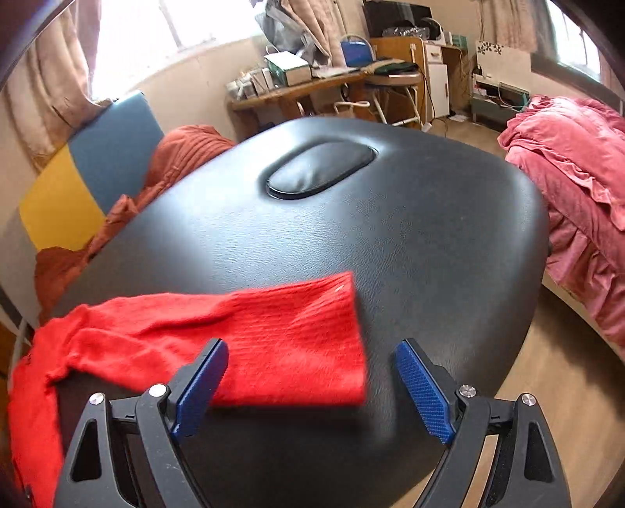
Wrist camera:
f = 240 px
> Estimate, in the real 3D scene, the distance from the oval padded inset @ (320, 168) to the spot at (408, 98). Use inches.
56.0
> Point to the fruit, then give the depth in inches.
Not in this picture
